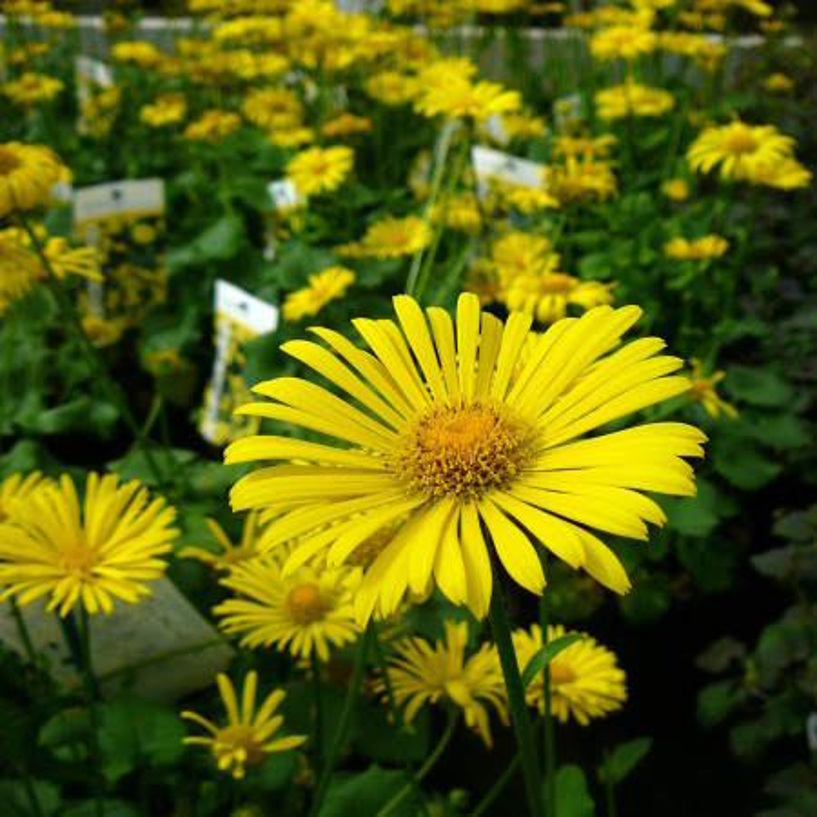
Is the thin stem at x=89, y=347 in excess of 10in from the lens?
yes

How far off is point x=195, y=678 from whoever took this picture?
around 39.6cm

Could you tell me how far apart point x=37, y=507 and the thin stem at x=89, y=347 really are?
around 6.5cm

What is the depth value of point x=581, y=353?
around 29.0cm

